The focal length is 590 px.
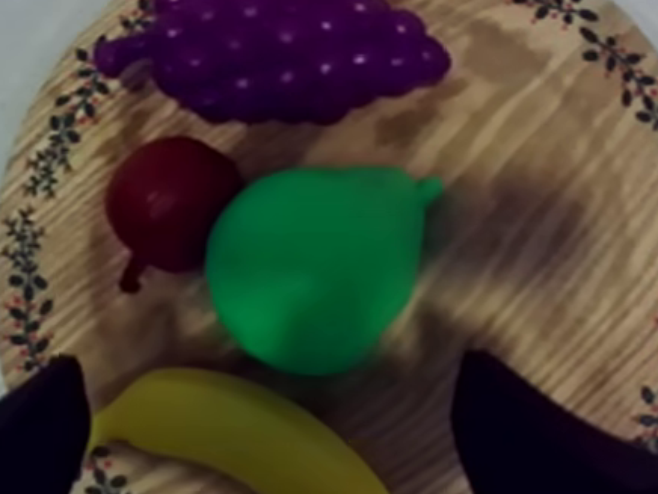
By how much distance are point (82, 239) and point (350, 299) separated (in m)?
0.12

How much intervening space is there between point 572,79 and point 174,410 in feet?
0.72

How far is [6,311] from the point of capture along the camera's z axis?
0.22m

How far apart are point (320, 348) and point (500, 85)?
142 mm

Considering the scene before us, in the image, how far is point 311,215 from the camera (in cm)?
19.2

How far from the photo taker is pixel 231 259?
19.0cm

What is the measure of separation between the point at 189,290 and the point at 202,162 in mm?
55

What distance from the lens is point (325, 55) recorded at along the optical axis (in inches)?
8.18

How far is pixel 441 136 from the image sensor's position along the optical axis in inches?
9.45

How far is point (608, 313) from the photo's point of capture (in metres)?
0.22

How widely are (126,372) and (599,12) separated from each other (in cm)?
27.0

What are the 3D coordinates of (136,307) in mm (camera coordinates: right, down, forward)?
(-77, 24, 227)

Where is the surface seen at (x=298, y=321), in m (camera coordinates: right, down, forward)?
(-0.010, 0.023, 0.186)

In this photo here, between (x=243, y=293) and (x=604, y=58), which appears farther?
(x=604, y=58)

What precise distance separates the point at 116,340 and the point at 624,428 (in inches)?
8.27

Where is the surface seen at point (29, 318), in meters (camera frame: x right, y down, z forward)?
(-0.126, 0.030, 0.224)

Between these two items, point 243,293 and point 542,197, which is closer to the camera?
point 243,293

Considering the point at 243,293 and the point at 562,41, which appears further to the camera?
the point at 562,41

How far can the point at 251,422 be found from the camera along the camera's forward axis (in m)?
0.20

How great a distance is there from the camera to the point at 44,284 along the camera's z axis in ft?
0.74

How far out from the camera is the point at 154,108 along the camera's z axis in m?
0.24
